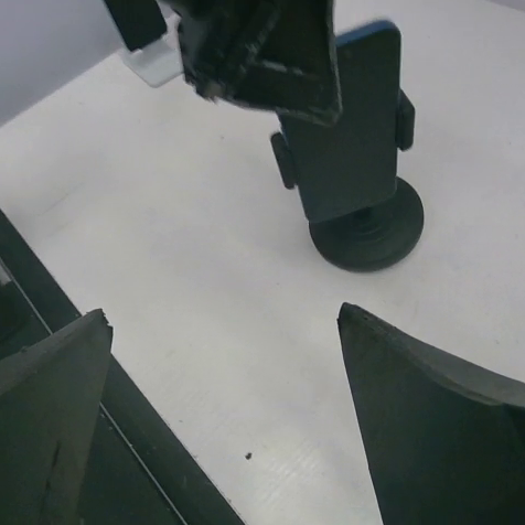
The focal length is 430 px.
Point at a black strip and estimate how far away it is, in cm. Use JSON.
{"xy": [199, 502], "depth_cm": 35.2}
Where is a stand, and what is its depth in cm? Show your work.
Position in the image: (339, 154)
Edge pixels: (278, 164), (413, 139)
Span in the image = √((413 − 278)² + (164 − 139)²) = 137 px
Real span ≈ 9.0 cm
Distance from the camera = focal length × real span / span in the image = 430 × 9.0 / 137 = 28.2 cm
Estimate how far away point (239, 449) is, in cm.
36.4
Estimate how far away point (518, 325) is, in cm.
37.7
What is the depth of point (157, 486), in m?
0.361
